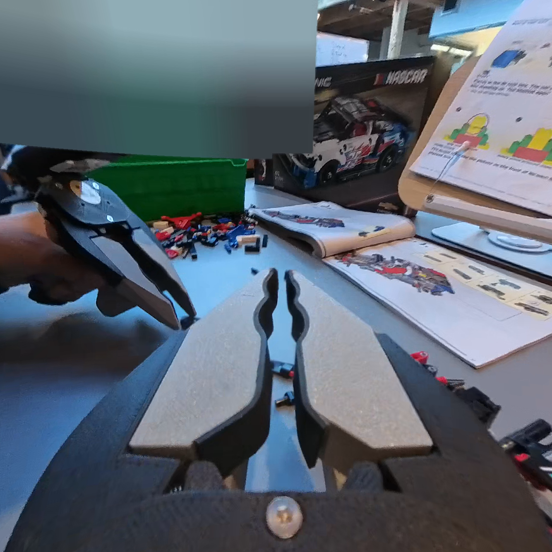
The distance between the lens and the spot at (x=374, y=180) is 647 millimeters.
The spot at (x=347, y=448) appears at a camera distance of 63 millimeters.
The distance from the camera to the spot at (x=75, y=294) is 308 millimeters.
